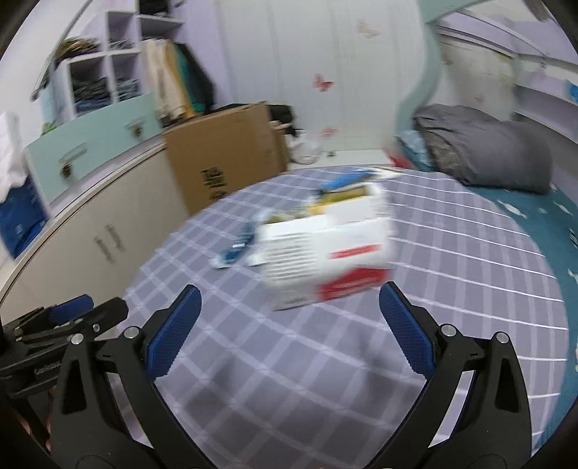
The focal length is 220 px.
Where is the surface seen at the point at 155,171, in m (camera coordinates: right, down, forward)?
(-0.615, -0.231, 0.869)

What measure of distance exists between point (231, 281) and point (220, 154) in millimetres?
783

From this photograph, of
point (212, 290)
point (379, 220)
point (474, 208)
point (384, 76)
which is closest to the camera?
point (379, 220)

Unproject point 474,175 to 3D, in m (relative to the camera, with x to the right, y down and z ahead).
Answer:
(0.829, -0.213, 0.732)

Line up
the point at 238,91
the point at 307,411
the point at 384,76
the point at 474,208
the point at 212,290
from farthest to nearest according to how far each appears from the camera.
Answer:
the point at 238,91 > the point at 384,76 > the point at 474,208 > the point at 212,290 > the point at 307,411

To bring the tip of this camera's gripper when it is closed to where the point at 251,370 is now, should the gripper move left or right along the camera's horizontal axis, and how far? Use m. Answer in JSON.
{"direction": "left", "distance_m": 0.031}

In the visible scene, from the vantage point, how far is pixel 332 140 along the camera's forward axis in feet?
4.80

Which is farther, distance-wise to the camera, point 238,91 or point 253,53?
point 238,91

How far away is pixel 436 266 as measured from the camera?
0.631 ft

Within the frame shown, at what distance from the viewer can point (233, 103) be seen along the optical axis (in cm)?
136.1

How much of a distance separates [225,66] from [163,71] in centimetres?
50.1

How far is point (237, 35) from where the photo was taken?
1.08 metres

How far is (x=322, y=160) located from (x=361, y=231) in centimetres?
127.7

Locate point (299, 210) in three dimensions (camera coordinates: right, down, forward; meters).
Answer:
(0.013, -0.017, 0.308)

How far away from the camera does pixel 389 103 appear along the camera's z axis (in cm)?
122.9

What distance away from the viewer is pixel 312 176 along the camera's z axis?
0.41 meters

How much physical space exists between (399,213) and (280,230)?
0.604ft

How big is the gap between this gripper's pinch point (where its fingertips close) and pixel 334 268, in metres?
0.05

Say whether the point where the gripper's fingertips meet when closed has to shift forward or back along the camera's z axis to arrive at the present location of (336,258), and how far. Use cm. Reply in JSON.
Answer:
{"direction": "forward", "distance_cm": 3.7}

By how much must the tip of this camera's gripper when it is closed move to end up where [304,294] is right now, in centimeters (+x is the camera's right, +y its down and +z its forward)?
(1.1, 2.3, 4.9)

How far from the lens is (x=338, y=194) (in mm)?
243

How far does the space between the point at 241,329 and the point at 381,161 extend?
4.244 feet

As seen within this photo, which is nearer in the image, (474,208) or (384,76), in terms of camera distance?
(474,208)

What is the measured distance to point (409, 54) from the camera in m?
0.99

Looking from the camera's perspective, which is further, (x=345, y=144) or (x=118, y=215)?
(x=345, y=144)

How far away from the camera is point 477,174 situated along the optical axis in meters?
0.72

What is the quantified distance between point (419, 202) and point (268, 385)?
0.982ft
